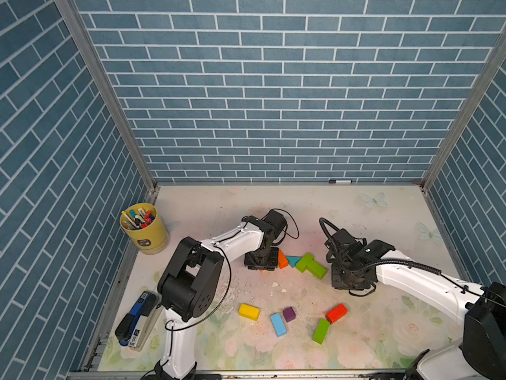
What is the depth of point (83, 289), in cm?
84.0
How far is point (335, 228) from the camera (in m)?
0.794
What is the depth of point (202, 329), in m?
0.856
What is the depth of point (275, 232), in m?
0.818
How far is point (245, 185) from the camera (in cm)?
126.9
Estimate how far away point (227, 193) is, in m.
1.206
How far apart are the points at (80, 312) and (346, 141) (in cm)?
103.6
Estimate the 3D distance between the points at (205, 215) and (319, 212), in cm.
45.0
